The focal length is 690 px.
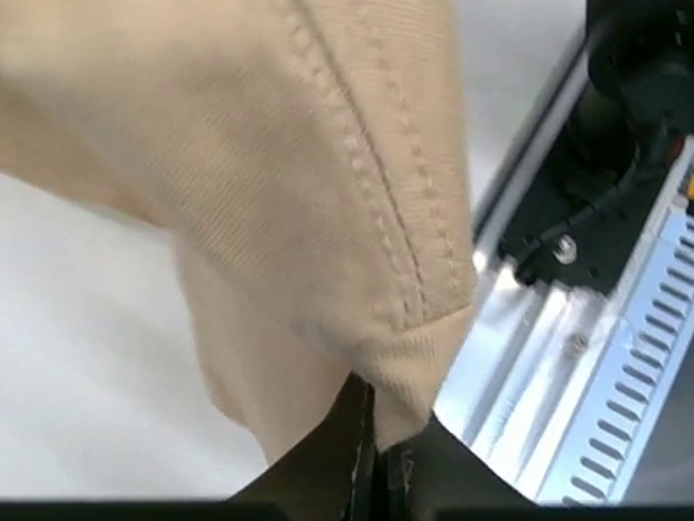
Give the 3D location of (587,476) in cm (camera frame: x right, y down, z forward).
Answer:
(12.3, 11.0, 33.8)

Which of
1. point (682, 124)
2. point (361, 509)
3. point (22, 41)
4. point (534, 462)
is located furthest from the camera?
point (534, 462)

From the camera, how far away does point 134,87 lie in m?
0.133

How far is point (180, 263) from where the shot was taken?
0.390 meters

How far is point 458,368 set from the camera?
1.194ft

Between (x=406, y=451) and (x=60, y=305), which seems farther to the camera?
(x=60, y=305)

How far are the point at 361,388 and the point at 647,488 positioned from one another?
27.5 cm

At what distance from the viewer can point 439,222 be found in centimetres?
10.8

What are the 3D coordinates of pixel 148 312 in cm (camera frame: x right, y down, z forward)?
(-10.8, 2.9, 38.4)

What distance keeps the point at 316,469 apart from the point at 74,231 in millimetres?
353

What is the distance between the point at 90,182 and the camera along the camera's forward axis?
41.3cm

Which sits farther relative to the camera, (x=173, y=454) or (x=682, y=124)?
(x=173, y=454)

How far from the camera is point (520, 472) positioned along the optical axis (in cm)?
34.0

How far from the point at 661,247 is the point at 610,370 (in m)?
0.082

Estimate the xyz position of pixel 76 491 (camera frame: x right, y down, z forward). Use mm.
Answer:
(-136, 117, 348)

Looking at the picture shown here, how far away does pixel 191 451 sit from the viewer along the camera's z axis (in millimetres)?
353

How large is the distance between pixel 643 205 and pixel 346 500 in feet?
1.174

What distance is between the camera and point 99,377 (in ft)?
1.215

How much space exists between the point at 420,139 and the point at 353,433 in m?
0.047

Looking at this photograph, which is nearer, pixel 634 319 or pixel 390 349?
pixel 390 349

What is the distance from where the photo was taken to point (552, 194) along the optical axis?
15.42 inches

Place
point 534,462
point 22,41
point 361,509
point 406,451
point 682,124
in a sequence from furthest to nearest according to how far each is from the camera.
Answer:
1. point 534,462
2. point 682,124
3. point 22,41
4. point 406,451
5. point 361,509

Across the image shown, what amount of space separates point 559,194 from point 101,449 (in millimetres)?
285
